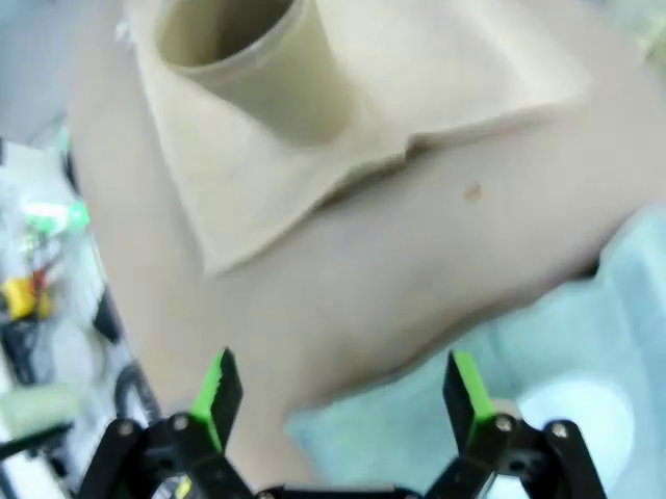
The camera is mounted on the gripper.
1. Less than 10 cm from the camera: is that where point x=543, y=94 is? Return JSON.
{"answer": false}
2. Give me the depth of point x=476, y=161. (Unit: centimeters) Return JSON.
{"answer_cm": 26.9}
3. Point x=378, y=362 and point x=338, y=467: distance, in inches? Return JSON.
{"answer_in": 3.6}
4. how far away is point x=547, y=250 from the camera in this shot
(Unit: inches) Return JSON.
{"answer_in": 9.9}
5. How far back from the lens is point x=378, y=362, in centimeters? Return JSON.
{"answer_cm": 28.3}
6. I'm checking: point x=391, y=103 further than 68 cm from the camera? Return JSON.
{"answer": false}
